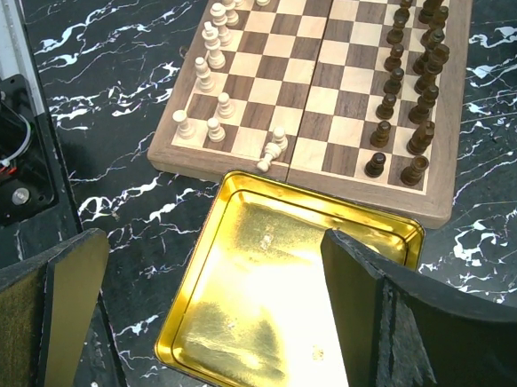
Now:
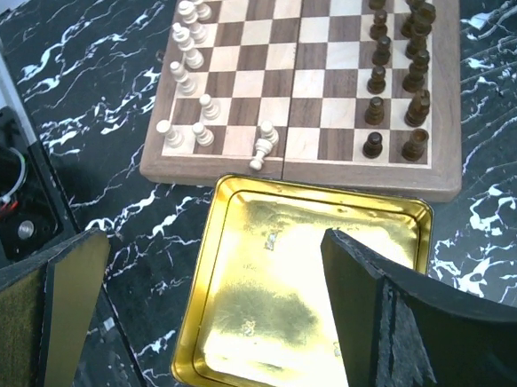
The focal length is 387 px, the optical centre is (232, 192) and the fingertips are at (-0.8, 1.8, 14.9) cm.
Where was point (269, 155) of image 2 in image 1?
[276, 160]
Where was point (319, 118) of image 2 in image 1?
[328, 133]
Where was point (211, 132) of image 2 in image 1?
[224, 130]
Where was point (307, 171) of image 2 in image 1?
[310, 180]
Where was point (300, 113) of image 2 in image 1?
[311, 125]
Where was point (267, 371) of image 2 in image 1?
[246, 367]
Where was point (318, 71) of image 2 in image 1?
[332, 90]
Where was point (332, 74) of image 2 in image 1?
[345, 95]
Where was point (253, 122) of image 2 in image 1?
[265, 127]
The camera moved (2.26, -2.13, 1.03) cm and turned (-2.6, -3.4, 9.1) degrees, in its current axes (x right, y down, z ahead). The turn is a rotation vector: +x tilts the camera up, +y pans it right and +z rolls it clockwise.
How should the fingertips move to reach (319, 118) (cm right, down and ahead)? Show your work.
In image 1: (328, 133)
Lens distortion: small
With the camera's turn undone = (328, 133) rotated by (2.6, 3.4, -9.1) degrees = (341, 97)
Shift in x = 341 - 319 = 22 px
Pixels from centre = 341 - 232 = 109 px
Depth = (focal length * move right - pixels from centre * move ahead) / shift = (387 * 2.26 - 109 * 1.03) / 22 = (874.62 - 112.27) / 22 = 762.35 / 22 = 34.7 cm
Right of the camera = (x - centre x) * depth / focal length = (319 - 232) * 34.7 / 387 = 7.8 cm
Down from the camera = (y - centre y) * depth / focal length = (118 - 192) * 34.7 / 387 = -6.6 cm
Offset = (right, down, depth) - fingertips = (7.8, -6.6, 34.7) - (-0.8, 1.8, 14.9) = (8.6, -8.4, 19.8) cm
Between the fingers? no
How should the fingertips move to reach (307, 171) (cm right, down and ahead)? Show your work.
In image 1: (310, 180)
Lens distortion: small
With the camera's turn undone = (310, 180) rotated by (2.6, 3.4, -9.1) degrees = (330, 148)
Shift in x = 330 - 307 = 23 px
Pixels from centre = 330 - 232 = 98 px
Depth = (focal length * move right - pixels from centre * move ahead) / shift = (387 * 2.26 - 98 * 1.03) / 23 = (874.62 - 100.94) / 23 = 773.68 / 23 = 33.6 cm
Right of the camera = (x - centre x) * depth / focal length = (307 - 232) * 33.6 / 387 = 6.5 cm
Down from the camera = (y - centre y) * depth / focal length = (171 - 192) * 33.6 / 387 = -1.8 cm
Offset = (right, down, depth) - fingertips = (6.5, -1.8, 33.6) - (-0.8, 1.8, 14.9) = (7.3, -3.6, 18.7) cm
Between the fingers? no
